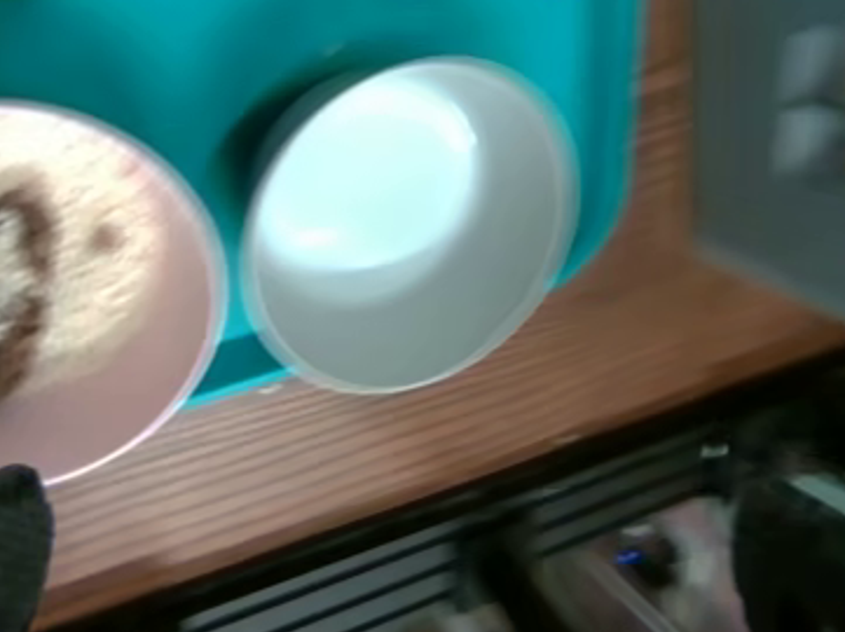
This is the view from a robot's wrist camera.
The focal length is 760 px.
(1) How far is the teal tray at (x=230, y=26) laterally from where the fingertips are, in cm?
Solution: Left by 5 centimeters
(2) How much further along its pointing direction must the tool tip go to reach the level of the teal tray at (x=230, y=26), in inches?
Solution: Approx. 7 inches
